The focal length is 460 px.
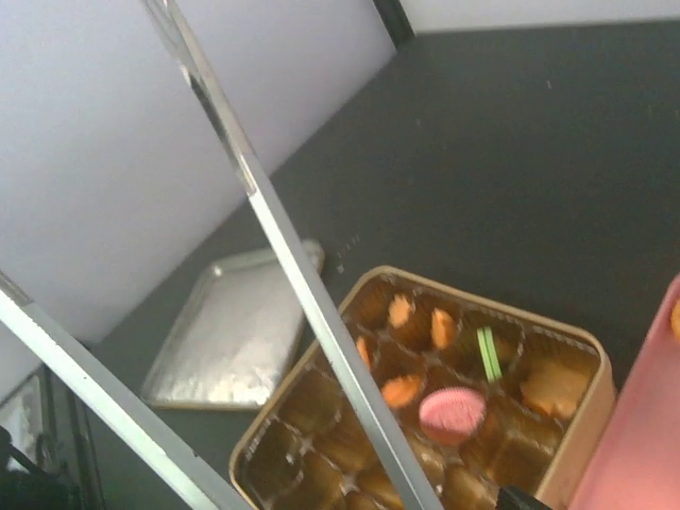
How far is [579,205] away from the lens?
1.173ft

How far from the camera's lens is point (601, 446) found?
0.788ft

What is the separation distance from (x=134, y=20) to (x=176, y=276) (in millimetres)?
336

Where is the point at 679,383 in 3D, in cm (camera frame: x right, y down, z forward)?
(18.7, 7.1, 24.3)

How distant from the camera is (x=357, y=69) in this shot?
30.96 inches

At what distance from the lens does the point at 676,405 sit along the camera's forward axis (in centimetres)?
23.7

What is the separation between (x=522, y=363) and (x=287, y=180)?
1.518ft

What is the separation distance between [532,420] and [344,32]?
0.687 m

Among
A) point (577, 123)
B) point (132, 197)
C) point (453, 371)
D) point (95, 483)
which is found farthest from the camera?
point (132, 197)

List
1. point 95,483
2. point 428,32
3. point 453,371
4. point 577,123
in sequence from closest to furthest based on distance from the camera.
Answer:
point 453,371, point 577,123, point 95,483, point 428,32

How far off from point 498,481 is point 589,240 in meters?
0.187

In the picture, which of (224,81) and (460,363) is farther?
(224,81)

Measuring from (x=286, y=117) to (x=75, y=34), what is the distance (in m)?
0.298

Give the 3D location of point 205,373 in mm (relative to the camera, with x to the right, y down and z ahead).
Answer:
(-134, 118, 465)

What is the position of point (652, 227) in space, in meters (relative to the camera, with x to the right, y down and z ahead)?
(0.220, -0.019, 0.312)

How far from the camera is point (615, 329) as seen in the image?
282 mm

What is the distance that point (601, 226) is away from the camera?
33.5 centimetres

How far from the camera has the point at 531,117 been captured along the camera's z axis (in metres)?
0.458

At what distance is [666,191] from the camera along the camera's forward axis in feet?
1.060

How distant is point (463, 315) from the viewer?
29.0cm

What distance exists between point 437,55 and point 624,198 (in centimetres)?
41.2

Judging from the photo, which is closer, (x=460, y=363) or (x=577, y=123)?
(x=460, y=363)

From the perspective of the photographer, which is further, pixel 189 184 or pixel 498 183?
pixel 189 184
